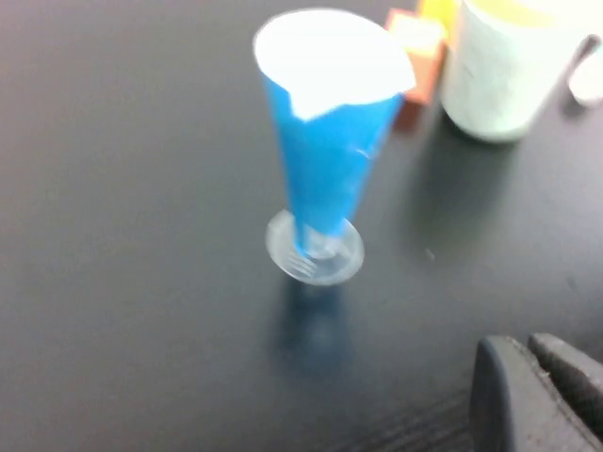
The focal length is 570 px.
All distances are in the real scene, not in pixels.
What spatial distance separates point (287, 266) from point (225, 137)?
0.113 m

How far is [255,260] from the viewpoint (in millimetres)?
316

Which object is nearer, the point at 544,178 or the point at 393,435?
the point at 393,435

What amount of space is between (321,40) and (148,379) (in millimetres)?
173

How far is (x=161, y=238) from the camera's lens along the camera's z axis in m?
0.324

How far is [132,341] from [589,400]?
234 mm

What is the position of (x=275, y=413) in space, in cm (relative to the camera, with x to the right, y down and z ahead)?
(-1.3, 8.4, 26.3)

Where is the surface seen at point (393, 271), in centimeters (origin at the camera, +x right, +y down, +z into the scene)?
(4.9, 2.2, 31.6)

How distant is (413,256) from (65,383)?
19.0 cm

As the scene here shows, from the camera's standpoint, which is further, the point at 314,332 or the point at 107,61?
the point at 107,61

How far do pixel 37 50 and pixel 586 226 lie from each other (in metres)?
0.399

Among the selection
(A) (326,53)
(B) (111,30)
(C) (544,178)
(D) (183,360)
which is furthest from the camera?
(B) (111,30)

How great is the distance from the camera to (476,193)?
0.358 metres

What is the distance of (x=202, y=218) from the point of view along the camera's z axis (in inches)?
13.13

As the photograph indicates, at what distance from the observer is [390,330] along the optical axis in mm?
293

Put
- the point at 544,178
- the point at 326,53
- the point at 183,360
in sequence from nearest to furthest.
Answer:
the point at 326,53 < the point at 183,360 < the point at 544,178

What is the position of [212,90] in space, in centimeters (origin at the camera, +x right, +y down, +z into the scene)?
(-6.5, -10.0, 40.8)

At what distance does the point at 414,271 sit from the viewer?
31.7 centimetres

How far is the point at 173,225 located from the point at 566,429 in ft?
0.904

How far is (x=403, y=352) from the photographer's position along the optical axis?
286mm

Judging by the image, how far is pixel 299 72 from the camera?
230mm

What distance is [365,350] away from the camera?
285 millimetres

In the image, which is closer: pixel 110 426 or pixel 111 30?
pixel 110 426
